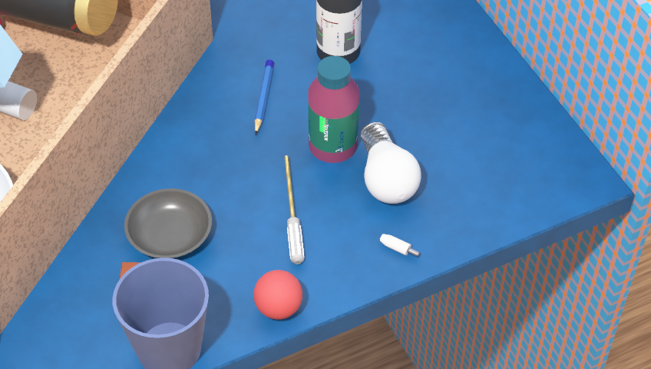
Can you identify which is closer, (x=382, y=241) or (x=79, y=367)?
(x=79, y=367)

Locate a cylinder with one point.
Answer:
(18, 101)

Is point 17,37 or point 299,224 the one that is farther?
point 17,37

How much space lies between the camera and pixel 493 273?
1.658 m

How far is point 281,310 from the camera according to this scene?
114.0 centimetres

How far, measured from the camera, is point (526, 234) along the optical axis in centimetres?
122.6

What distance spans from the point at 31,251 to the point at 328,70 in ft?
1.016

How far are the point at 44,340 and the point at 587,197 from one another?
51.6cm

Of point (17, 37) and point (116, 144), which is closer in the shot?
point (116, 144)

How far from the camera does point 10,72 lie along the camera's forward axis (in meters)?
1.192

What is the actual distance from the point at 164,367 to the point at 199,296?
0.067 meters

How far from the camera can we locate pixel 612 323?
1.427 metres

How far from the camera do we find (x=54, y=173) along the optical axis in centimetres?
114.9

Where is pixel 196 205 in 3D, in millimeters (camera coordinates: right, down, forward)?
(-119, 20, 1229)

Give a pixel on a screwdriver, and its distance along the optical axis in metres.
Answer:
[293, 224], 1.217 metres

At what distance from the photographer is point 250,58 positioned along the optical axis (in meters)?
1.366

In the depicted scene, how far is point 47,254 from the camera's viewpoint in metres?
1.190

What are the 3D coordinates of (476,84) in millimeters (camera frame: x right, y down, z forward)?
(153, -101, 1345)

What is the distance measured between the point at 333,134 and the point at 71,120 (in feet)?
0.809
